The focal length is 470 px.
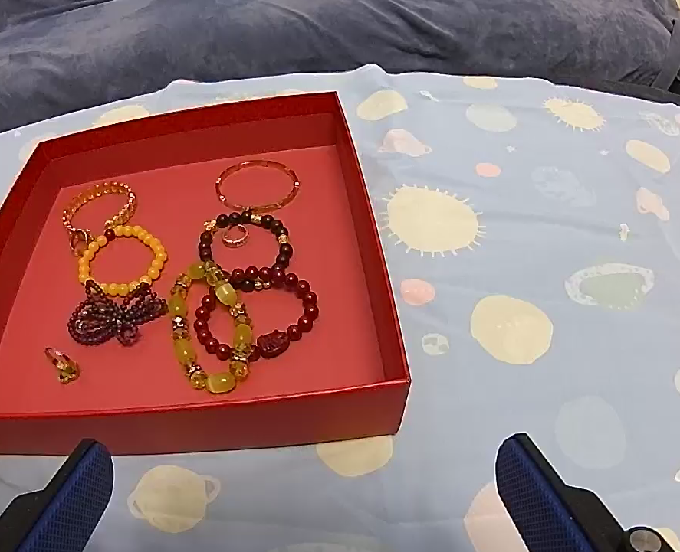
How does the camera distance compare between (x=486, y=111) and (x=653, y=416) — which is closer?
(x=653, y=416)

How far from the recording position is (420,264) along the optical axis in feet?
0.914

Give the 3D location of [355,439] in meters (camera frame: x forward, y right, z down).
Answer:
(0.207, 0.008, 0.074)

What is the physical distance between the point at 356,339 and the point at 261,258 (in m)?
0.082

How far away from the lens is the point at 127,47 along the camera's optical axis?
2.506 feet

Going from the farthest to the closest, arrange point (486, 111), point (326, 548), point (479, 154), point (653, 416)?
point (486, 111) → point (479, 154) → point (653, 416) → point (326, 548)

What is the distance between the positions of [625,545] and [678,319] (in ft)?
0.840

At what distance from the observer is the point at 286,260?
27.6 cm

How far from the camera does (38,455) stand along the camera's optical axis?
0.639ft

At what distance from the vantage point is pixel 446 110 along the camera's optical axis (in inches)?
15.76

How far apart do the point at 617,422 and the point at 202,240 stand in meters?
0.264

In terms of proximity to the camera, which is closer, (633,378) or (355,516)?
(355,516)

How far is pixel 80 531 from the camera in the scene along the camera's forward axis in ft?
0.245

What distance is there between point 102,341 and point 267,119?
7.75 inches

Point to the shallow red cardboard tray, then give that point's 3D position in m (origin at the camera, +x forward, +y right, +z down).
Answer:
(165, 429), at (0.179, -0.072, 0.063)

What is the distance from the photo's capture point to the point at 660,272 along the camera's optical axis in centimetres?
27.2

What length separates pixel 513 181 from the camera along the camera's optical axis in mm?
332

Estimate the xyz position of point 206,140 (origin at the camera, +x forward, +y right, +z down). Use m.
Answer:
(0.342, -0.100, -0.105)
